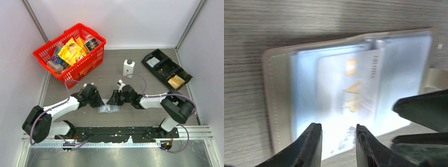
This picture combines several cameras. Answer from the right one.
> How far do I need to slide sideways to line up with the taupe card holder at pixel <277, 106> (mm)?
left 39 mm
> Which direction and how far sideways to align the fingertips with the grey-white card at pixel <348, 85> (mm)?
right 8 mm
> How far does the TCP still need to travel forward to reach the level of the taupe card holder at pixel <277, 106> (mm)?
approximately 8 mm
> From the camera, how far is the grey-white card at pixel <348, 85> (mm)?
approximately 162 mm
